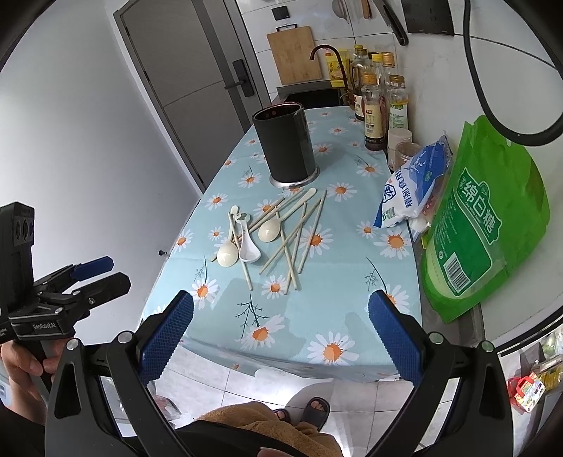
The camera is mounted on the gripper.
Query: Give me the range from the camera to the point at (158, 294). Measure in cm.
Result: about 36.9 cm
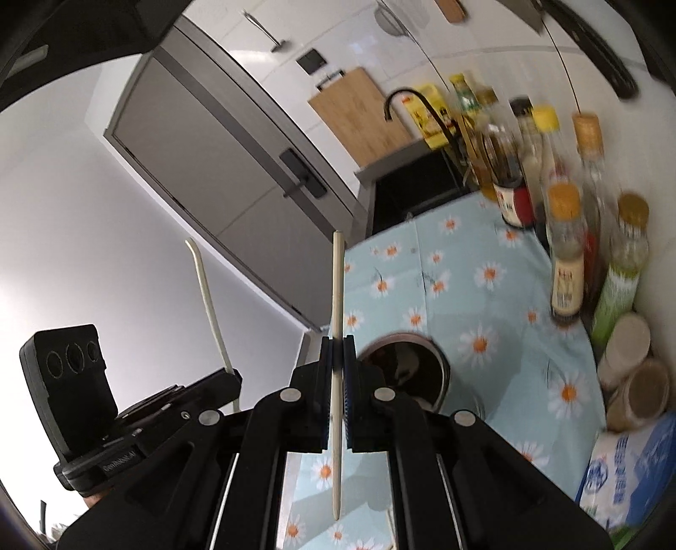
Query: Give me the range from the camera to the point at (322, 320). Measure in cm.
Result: about 194.2 cm
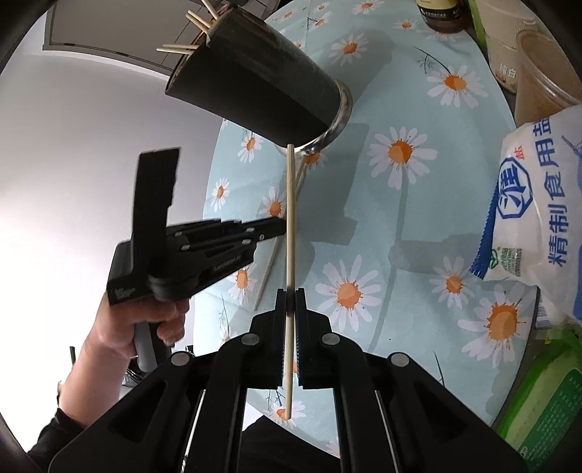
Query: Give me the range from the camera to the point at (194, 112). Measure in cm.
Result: about 136.1 cm
